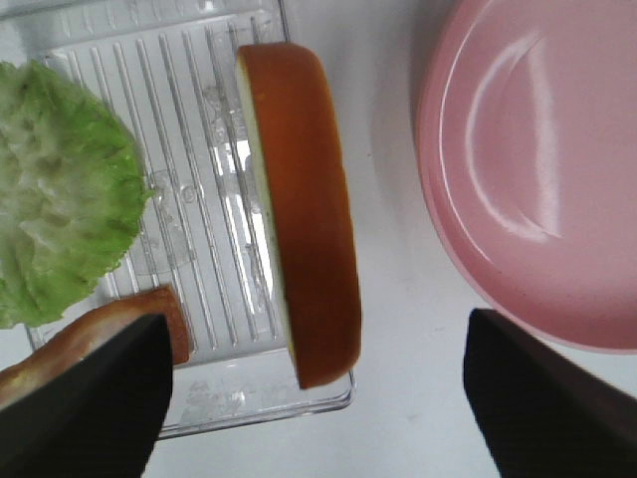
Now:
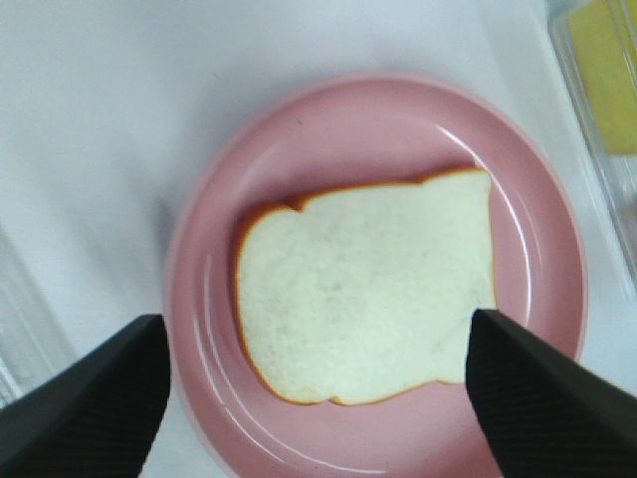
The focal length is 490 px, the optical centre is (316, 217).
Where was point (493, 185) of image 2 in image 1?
out of view
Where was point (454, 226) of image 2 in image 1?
out of view
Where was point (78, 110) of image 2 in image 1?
out of view
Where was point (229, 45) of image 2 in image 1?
out of view
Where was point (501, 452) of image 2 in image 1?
on the gripper
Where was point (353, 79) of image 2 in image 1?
out of view
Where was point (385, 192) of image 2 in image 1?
out of view
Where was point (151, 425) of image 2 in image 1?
on the gripper
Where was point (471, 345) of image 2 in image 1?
on the gripper
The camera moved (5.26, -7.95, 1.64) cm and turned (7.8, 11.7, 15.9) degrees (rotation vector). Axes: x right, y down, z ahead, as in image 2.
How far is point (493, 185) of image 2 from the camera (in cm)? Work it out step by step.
Match in image 1: out of view, so can't triangulate
Estimated depth ≈ 25.8 cm
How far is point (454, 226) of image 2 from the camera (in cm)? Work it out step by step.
Match in image 1: out of view, so can't triangulate
Estimated depth ≈ 23.7 cm
